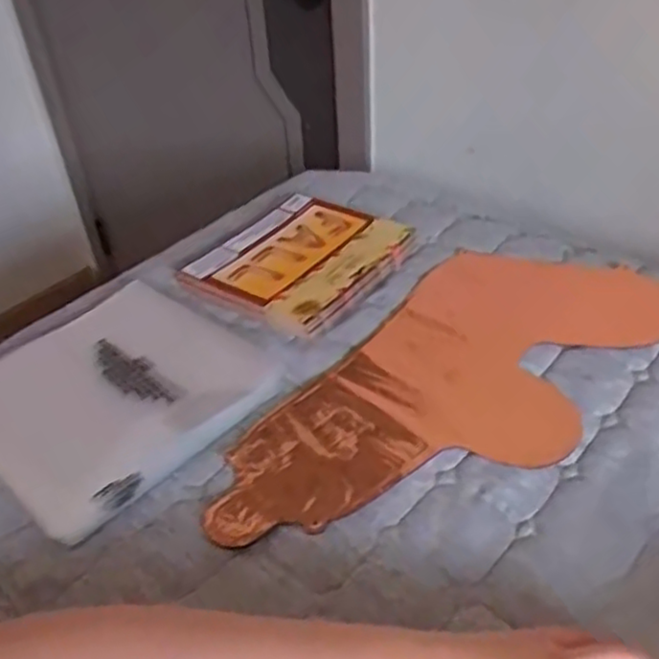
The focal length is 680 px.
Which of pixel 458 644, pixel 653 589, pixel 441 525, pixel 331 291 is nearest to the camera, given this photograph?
pixel 458 644

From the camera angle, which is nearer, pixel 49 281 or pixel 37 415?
pixel 37 415

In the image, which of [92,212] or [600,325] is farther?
[92,212]

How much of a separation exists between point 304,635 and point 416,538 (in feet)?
0.409

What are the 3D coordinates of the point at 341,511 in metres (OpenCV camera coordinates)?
(0.008, 0.126, 0.466)

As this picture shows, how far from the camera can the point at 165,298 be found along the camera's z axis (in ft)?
2.053

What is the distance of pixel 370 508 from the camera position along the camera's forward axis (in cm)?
46.9

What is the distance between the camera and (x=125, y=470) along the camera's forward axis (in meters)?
0.486

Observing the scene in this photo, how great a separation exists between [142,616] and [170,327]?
0.286 meters

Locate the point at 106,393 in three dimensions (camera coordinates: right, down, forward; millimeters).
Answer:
(-179, 51, 545)

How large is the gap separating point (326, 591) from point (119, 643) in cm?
12.7

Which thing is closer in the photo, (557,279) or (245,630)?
(245,630)

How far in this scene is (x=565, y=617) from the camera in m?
0.399

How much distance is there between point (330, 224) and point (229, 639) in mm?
475

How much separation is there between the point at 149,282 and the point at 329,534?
32.5 cm

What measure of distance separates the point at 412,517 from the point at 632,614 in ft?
0.474

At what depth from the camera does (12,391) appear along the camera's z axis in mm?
534

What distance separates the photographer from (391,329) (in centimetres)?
63.1

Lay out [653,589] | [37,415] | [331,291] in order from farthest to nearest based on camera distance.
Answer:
[331,291]
[37,415]
[653,589]

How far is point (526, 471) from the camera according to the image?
1.594 feet

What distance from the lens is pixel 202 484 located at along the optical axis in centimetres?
49.6

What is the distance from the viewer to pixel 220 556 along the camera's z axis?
444 millimetres

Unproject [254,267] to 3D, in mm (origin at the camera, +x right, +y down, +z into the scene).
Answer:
(-75, -62, 682)
